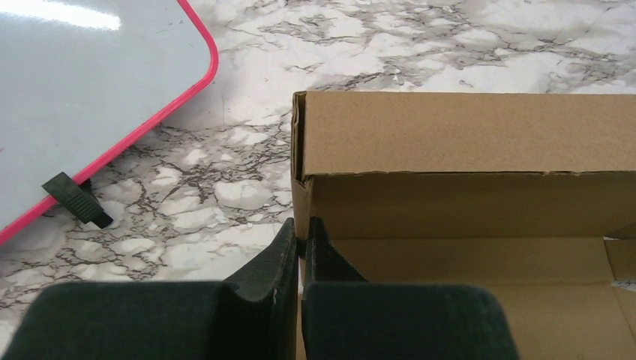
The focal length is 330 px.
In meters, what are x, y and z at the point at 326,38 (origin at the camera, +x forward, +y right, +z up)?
(0.302, 0.005, 0.136)

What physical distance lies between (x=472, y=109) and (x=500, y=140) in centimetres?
1.3

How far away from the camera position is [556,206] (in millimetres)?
166

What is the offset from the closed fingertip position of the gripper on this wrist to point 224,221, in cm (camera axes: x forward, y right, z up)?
(6.7, -5.7, -0.6)

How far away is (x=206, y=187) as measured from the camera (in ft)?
0.746

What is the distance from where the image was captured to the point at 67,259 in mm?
201

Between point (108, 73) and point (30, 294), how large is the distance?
140 mm

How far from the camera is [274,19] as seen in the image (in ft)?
1.026

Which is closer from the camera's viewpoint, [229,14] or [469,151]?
[469,151]

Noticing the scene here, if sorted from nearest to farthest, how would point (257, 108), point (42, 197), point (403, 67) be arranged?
point (42, 197)
point (257, 108)
point (403, 67)

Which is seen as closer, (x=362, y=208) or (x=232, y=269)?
(x=362, y=208)

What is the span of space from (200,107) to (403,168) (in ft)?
0.701

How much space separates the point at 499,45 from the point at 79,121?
0.348 meters

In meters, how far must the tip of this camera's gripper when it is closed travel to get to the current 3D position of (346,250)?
0.067

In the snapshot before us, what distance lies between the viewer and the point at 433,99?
0.100 meters

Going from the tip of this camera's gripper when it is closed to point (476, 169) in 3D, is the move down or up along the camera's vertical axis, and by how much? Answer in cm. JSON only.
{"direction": "up", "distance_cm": 2.3}

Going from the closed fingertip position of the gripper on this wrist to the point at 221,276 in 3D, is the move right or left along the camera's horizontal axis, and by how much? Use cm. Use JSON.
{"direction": "left", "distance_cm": 5.4}

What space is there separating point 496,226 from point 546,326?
66 millimetres

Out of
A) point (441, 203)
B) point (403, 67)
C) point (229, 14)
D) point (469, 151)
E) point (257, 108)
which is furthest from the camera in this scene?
point (229, 14)

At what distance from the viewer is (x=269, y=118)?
25.6 centimetres

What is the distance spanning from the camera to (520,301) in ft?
0.646

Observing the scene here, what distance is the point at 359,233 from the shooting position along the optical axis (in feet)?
0.650

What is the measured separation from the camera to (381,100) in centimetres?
10.1

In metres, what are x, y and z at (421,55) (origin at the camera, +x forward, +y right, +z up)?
(0.296, 0.092, 0.117)

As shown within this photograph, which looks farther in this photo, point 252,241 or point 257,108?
point 257,108

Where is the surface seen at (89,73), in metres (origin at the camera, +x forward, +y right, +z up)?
(0.192, -0.139, 0.066)

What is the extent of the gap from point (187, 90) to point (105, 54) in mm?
50
